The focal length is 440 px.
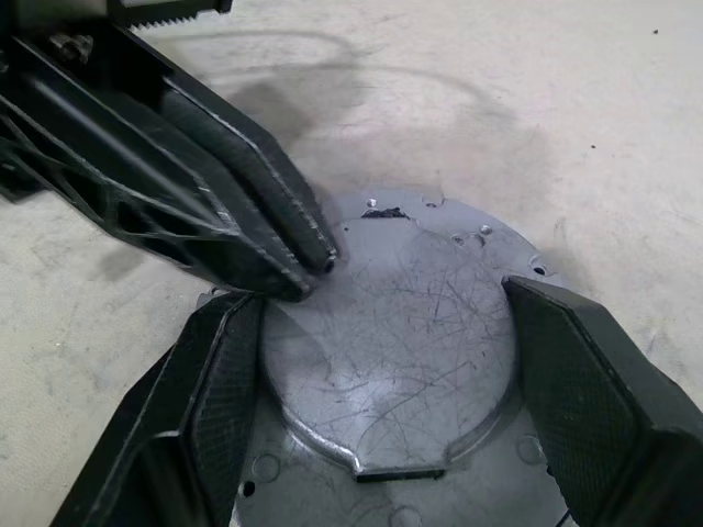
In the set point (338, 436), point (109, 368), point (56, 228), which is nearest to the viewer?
point (338, 436)

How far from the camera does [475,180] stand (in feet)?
0.56

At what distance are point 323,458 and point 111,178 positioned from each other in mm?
66

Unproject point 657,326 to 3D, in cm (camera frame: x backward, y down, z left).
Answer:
(-13.0, 1.9, -9.5)

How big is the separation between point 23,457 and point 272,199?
97 millimetres

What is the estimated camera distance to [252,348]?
8.9cm

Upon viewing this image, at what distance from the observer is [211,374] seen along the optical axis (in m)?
0.07

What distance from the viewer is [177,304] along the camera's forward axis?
5.53 inches

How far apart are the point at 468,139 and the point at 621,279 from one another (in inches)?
3.25

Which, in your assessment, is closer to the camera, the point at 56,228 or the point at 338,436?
the point at 338,436

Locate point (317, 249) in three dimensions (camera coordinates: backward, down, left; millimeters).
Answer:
(-105, -3, 6)

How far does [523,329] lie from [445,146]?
11.3 cm

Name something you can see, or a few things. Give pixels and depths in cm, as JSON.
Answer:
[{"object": "lid", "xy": [394, 328], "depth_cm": 9.2}]

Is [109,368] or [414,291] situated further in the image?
[109,368]

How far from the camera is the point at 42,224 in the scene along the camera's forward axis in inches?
6.52

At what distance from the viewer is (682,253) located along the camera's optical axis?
145 millimetres

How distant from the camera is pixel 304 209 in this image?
10.3cm

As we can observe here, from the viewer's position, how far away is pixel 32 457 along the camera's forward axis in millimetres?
115
